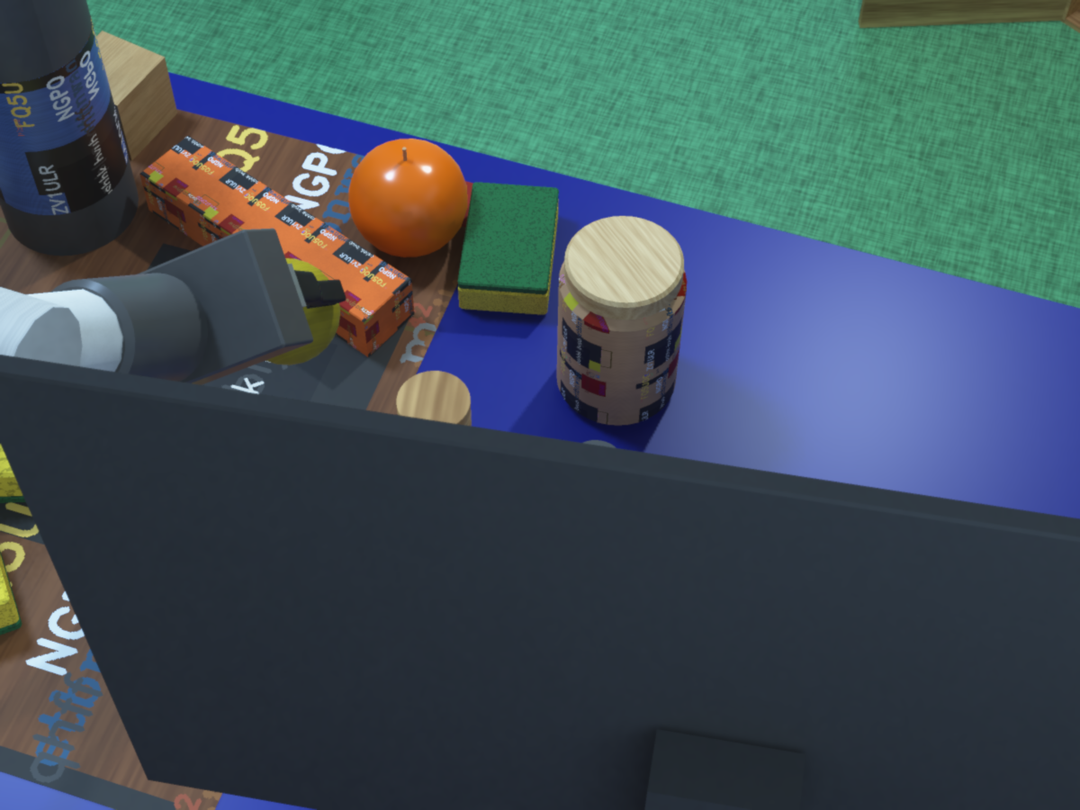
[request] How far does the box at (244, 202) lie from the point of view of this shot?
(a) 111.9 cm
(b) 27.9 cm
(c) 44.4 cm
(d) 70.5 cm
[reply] (a) 111.9 cm
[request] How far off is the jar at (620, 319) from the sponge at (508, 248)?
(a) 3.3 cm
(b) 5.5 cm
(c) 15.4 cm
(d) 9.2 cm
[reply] (c) 15.4 cm
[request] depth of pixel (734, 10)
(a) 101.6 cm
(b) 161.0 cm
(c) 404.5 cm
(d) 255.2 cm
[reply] (d) 255.2 cm
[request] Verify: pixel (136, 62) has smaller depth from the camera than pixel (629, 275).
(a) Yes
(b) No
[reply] (b) No
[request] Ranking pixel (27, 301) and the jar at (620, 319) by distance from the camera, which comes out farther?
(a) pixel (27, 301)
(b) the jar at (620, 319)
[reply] (b) the jar at (620, 319)
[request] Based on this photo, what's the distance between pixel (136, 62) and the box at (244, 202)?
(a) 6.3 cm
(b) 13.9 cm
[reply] (b) 13.9 cm
